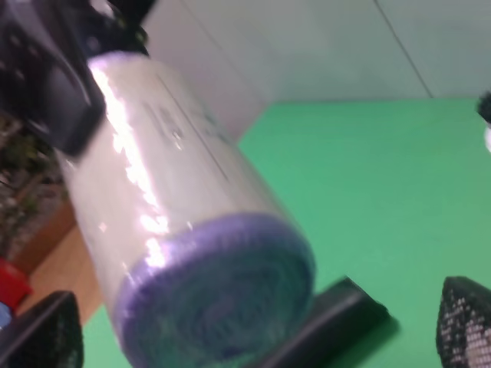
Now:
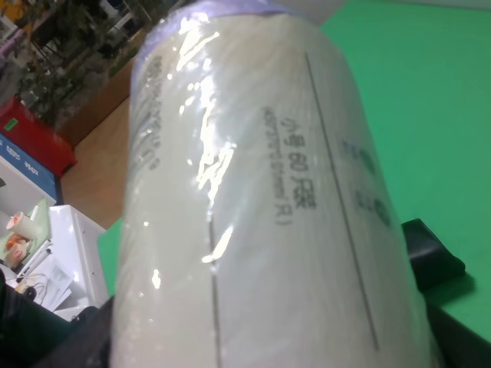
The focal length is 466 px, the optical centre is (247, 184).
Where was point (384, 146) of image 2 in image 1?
[312, 220]
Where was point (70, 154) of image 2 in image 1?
[24, 283]
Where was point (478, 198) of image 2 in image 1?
[391, 251]
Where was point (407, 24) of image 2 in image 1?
[318, 118]
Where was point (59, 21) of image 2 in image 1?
[8, 153]
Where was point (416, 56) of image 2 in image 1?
[328, 142]
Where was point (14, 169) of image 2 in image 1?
out of view
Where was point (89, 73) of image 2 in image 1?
[40, 199]
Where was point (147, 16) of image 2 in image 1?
hidden
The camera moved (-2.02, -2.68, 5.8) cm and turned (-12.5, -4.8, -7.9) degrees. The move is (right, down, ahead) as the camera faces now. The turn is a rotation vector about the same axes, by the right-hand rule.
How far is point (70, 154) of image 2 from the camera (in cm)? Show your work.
Same point in image 1: (24, 283)
Lens distortion: small
With the camera's turn undone = (24, 283) rotated by (12.5, 4.8, 7.9) degrees = (69, 151)
Parallax in y = 151 - 154 = -3 px, too small to triangulate
Depth by eye ~ 305.8 cm
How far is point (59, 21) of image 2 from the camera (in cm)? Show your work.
Same point in image 1: (8, 153)
Lens distortion: small
With the camera's turn undone = (8, 153) rotated by (12.5, 4.8, 7.9) degrees = (59, 20)
Parallax in y = 20 - 21 = -1 px, too small to triangulate
Depth by eye ~ 308.9 cm
